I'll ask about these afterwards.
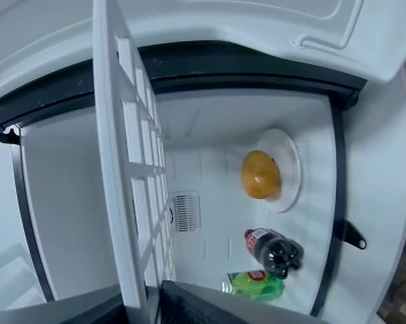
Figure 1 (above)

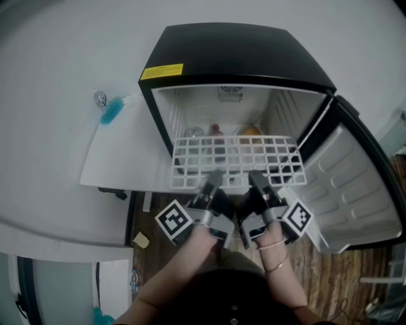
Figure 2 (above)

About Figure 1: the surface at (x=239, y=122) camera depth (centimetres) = 28.8
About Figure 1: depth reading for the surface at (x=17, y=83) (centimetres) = 9.2
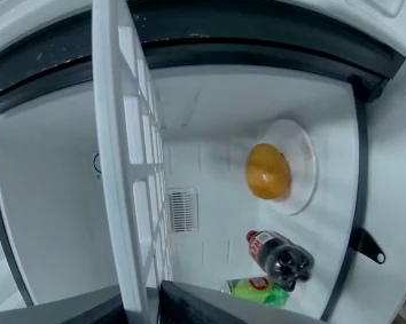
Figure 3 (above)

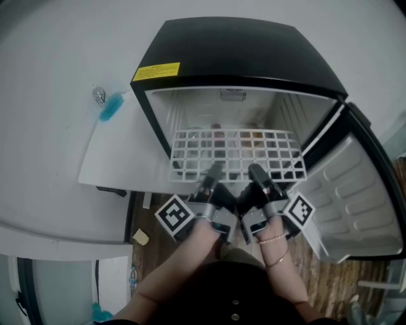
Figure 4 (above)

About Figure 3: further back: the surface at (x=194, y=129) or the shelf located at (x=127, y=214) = surface at (x=194, y=129)
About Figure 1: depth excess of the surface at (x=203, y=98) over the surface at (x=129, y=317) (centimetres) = 14.2
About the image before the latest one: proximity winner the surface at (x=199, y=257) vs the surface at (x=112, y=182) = surface at (x=112, y=182)
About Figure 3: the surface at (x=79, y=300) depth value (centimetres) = 4.9
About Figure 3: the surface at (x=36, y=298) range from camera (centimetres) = 11.3
